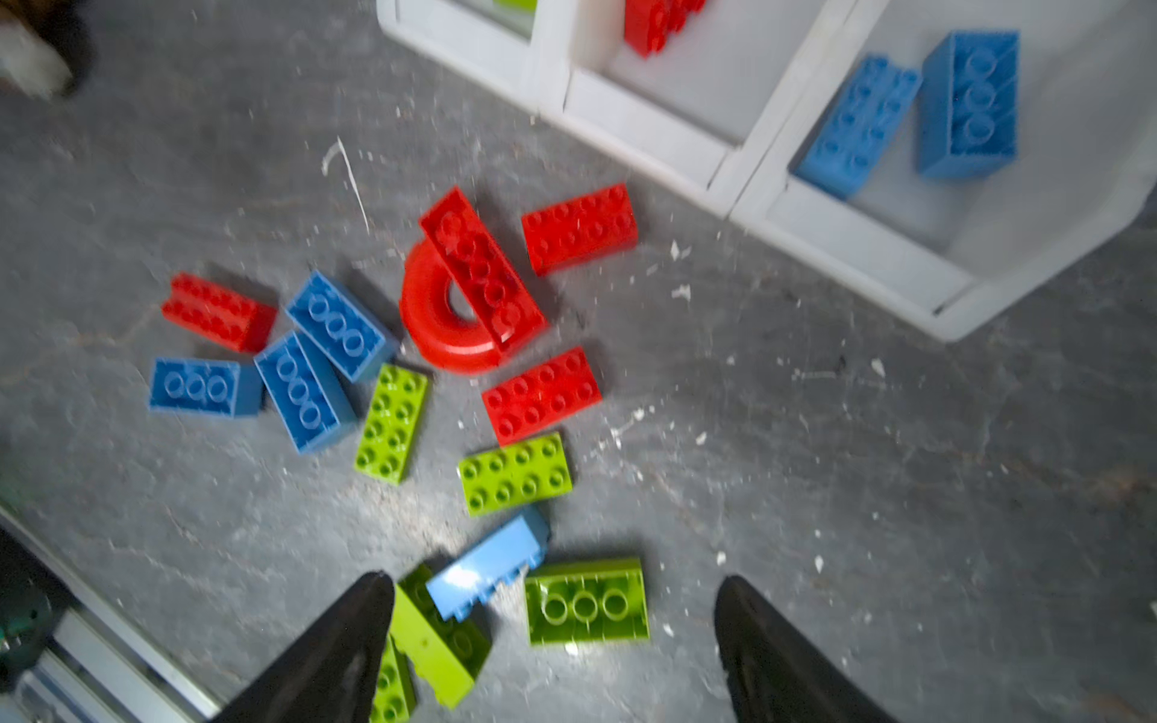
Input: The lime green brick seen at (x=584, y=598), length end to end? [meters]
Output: approximately 0.064 m
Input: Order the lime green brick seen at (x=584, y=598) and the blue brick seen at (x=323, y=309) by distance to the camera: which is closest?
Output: the lime green brick
